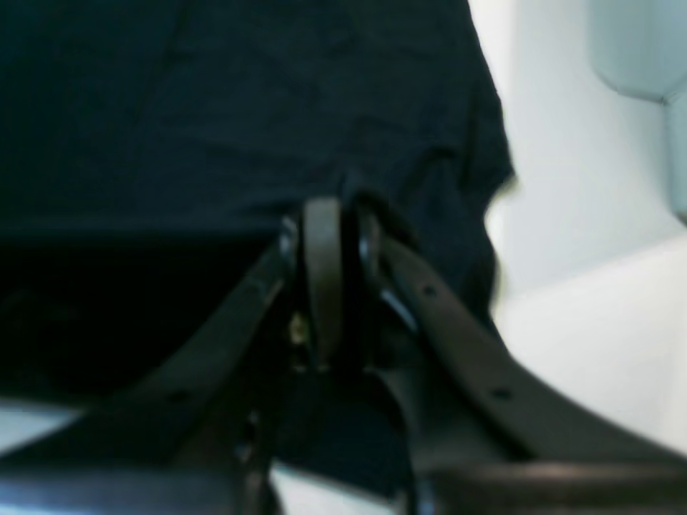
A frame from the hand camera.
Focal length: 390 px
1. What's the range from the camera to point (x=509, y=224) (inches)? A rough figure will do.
Around 10 in.
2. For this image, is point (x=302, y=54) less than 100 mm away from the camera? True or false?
False.
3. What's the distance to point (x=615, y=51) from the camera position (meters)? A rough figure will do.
Around 0.31 m.
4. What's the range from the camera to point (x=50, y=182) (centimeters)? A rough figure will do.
Around 23 cm.
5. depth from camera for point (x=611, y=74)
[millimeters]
Around 306 mm.
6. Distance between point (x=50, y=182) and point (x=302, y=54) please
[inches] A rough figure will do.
Around 7 in.
